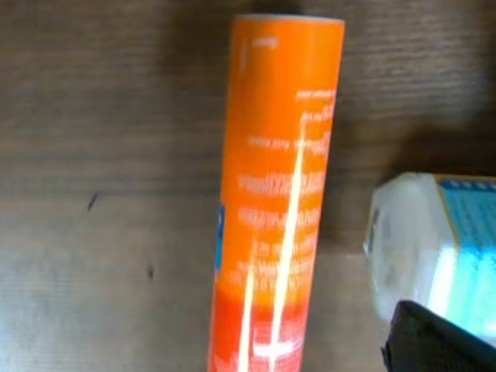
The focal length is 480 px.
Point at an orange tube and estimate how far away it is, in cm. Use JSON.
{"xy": [286, 45], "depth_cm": 11.1}
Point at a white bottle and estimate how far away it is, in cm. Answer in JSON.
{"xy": [483, 245], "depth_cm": 10.8}
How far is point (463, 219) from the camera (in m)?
0.113
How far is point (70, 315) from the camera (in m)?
0.170
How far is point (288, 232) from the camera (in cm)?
12.1
